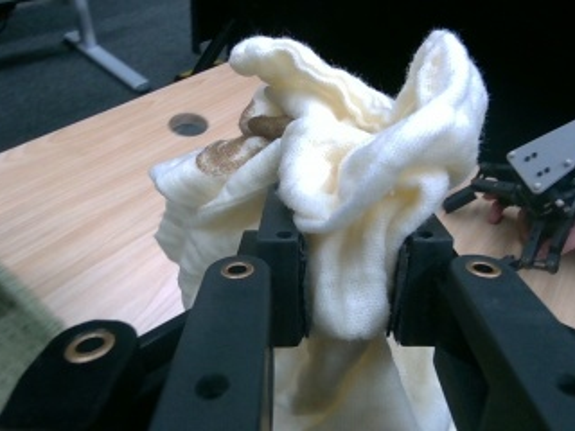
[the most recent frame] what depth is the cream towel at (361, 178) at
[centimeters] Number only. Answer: 8.2
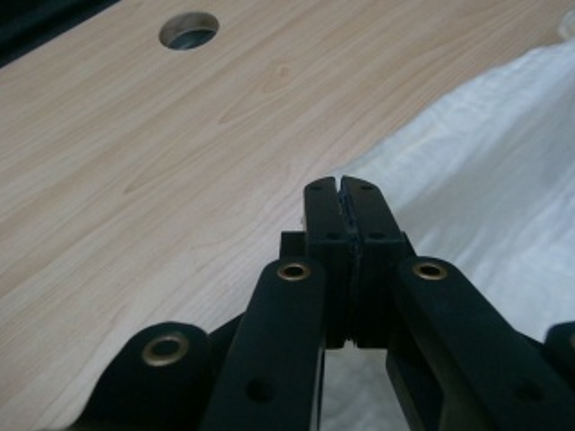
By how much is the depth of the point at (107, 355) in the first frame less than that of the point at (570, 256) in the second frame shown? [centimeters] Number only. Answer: 13.0
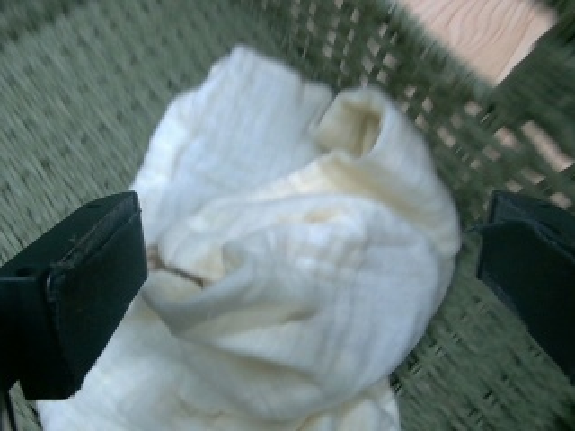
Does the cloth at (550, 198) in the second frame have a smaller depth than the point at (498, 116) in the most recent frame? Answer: No.
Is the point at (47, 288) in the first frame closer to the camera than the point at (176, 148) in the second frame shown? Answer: No.
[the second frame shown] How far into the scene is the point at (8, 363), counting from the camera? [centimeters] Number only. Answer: 20.4
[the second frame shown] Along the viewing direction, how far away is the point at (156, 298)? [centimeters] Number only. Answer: 21.1
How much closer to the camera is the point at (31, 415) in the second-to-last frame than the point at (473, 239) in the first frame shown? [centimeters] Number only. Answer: 26.2
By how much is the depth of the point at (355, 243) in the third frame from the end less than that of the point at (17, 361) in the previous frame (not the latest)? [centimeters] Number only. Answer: 11.6
